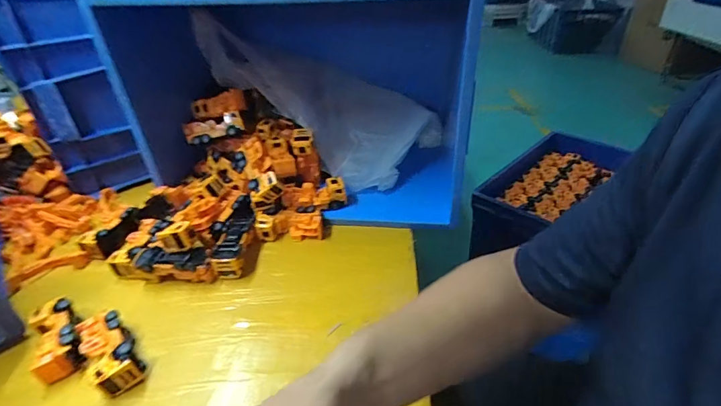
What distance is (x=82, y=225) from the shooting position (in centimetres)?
68.5

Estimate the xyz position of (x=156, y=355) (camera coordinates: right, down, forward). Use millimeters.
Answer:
(-243, 181, 472)

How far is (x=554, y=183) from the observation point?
109.2 centimetres

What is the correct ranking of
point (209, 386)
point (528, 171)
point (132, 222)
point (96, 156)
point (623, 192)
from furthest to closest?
point (528, 171)
point (96, 156)
point (132, 222)
point (209, 386)
point (623, 192)

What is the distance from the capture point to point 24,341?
50.7 centimetres

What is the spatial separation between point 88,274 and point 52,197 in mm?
235

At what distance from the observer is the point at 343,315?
0.504 metres

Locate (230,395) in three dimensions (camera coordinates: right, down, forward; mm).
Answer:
(-138, 204, 419)

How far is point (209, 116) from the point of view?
72.8 centimetres

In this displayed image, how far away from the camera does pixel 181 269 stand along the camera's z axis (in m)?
0.545

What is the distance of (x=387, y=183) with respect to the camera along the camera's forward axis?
683 mm

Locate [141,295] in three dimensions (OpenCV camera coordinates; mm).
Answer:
(-306, 129, 555)

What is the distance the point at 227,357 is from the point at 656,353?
0.410 meters

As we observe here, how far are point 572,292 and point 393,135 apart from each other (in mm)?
474

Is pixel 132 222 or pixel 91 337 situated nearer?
pixel 91 337

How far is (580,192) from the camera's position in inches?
41.25

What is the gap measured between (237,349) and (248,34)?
0.565 m

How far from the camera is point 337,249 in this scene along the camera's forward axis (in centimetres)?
60.8

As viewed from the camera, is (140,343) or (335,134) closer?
(140,343)

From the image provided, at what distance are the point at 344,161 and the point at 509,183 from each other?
58.7 cm

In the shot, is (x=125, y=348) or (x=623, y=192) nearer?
(x=623, y=192)

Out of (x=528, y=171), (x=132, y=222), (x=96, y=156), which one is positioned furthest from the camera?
(x=528, y=171)

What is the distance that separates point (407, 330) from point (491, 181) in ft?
2.642
